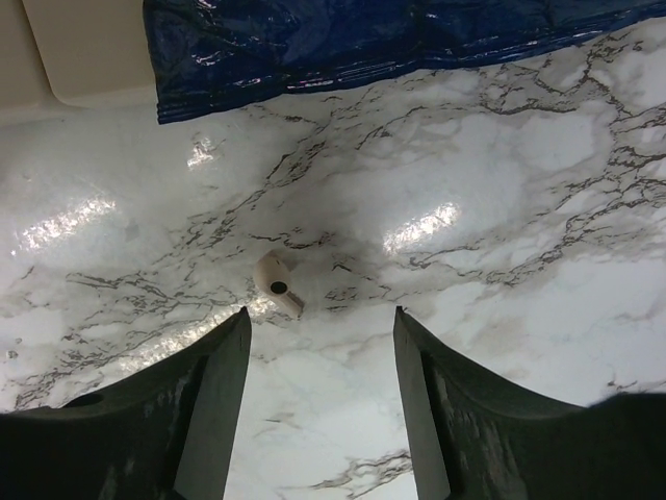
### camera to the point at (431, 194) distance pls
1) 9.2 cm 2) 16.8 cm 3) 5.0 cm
2

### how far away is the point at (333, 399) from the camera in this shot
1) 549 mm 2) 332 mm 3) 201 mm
3

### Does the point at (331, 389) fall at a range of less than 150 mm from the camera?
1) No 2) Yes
1

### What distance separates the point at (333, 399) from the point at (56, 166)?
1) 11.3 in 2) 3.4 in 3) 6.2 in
3

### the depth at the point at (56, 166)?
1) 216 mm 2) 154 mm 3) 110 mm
2

